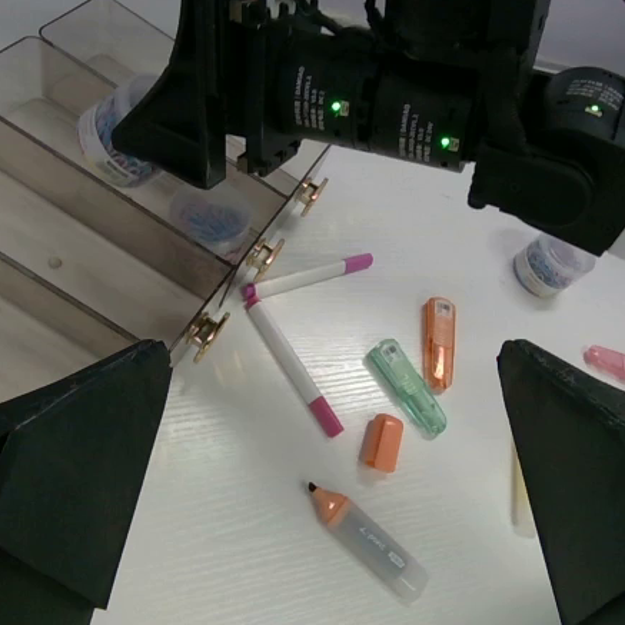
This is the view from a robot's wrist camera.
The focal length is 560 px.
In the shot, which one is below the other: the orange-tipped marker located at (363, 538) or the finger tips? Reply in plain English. The orange-tipped marker located at (363, 538) appears below the finger tips in the shot.
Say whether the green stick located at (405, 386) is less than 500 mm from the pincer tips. Yes.
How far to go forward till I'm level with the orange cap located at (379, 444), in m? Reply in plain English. The along-axis distance from the fingertips to the orange cap located at (379, 444) works out to 0.088 m.
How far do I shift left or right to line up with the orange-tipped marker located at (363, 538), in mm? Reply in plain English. Seen from the wrist camera, the orange-tipped marker located at (363, 538) is offset from the fingertips by 12 mm right.
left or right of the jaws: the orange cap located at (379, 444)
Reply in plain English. With the gripper as reference, the orange cap located at (379, 444) sits to the right.
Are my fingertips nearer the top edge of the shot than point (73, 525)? Yes.
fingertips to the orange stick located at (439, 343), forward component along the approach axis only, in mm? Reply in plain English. The remaining forward travel before the fingers are even with the orange stick located at (439, 343) is 182 mm.
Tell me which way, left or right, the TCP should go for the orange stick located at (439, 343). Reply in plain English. Relative to the end effector, the orange stick located at (439, 343) falls on the right.
